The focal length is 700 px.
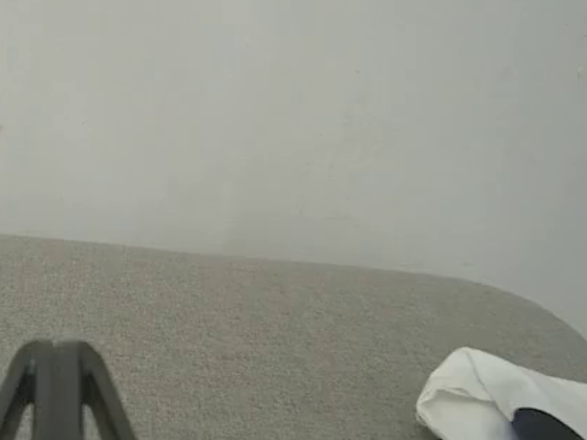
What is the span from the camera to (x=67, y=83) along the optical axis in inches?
22.08

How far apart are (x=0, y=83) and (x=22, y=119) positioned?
3.6cm

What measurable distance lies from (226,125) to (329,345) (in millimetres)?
253

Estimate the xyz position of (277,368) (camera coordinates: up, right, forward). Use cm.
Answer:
(-7.8, -0.8, 38.1)

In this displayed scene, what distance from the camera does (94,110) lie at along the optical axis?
0.576 metres

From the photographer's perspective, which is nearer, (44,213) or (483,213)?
(44,213)

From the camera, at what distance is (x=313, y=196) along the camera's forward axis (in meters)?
0.656

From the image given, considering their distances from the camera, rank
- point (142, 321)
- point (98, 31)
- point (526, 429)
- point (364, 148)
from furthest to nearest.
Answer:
1. point (364, 148)
2. point (98, 31)
3. point (142, 321)
4. point (526, 429)

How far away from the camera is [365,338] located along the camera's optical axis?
0.444 metres

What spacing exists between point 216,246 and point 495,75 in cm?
26.0

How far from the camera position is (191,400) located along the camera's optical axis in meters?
0.331

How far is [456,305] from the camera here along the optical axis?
53.9cm

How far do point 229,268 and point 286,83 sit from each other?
0.186 metres

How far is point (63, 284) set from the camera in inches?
15.93

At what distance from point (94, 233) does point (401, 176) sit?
0.889 ft

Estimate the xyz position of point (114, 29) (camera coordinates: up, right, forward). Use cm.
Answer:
(15.3, -13.8, 55.2)

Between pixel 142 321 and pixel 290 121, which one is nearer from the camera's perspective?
pixel 142 321

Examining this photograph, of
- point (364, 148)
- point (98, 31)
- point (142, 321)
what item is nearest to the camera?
point (142, 321)

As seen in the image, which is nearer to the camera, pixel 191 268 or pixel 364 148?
pixel 191 268

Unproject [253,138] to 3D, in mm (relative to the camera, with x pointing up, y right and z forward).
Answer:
(69, -35, 620)

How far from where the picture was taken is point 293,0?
0.577 m

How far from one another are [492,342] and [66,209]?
0.351 m

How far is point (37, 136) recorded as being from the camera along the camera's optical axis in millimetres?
574
